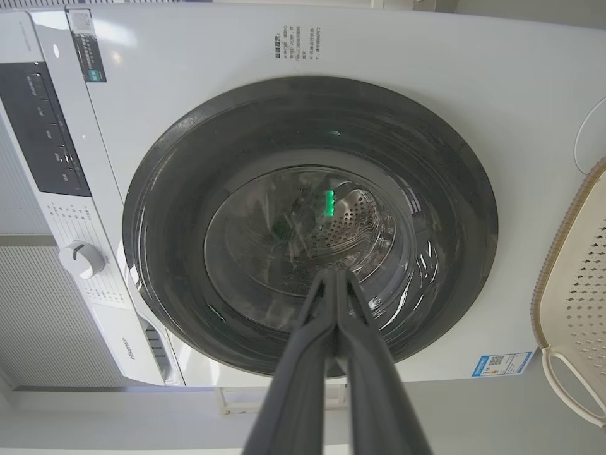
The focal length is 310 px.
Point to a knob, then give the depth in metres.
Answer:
(83, 259), 0.420 metres

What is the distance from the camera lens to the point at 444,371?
1.811 ft

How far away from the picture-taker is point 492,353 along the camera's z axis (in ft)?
1.726

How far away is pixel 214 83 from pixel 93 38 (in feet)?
0.391

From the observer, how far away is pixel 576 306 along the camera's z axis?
383 mm

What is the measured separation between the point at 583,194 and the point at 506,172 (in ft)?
0.282

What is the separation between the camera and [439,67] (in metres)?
0.301

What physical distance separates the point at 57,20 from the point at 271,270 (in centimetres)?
37.2

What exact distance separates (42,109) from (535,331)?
2.124 ft

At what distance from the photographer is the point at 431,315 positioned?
0.437m

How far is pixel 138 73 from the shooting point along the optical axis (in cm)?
31.8

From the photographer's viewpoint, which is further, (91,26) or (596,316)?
(596,316)

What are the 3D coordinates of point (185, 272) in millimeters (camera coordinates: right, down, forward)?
(-152, 59, 418)

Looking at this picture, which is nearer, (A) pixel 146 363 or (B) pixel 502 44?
(B) pixel 502 44

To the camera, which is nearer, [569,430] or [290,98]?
[290,98]

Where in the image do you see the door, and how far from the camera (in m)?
(308, 225), 0.451 m

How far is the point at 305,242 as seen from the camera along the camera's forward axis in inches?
18.38

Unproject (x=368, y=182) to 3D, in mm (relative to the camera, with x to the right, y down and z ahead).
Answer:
(77, -53, 363)

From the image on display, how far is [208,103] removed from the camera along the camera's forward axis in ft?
0.959
